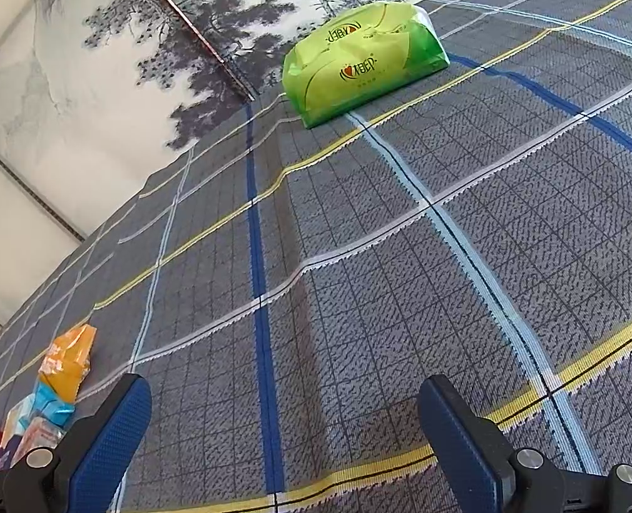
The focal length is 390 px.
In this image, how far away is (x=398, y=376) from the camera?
5.19 inches

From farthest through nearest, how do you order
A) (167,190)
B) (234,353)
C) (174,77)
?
(174,77) → (167,190) → (234,353)

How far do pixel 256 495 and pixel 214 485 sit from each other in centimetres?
2.5

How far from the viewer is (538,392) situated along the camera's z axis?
99 millimetres

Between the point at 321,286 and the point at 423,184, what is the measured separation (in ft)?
0.249

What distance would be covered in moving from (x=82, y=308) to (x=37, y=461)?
1.247ft

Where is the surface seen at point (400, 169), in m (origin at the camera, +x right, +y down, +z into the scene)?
(0.049, -0.050, 0.215)

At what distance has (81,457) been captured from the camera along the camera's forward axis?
0.206 feet

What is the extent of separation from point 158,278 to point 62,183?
0.577 meters

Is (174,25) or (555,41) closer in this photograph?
(555,41)

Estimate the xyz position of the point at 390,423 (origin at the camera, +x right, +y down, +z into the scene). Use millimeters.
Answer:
(26, 56, 120)

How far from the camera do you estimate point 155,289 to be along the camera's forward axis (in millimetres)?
290

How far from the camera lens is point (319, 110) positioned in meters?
0.304

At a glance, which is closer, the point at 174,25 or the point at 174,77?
the point at 174,25

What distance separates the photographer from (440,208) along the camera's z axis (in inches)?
6.99

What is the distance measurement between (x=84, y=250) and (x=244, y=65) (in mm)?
422

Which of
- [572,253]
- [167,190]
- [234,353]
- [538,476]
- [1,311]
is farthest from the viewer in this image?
[1,311]

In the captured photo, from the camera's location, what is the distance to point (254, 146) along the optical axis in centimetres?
38.0

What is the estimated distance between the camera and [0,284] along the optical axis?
789 mm

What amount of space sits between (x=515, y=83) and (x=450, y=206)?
0.388ft

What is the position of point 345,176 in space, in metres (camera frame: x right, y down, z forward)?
(0.019, -0.050, 0.239)

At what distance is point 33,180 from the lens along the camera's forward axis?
0.654 meters

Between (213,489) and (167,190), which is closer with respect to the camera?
(213,489)
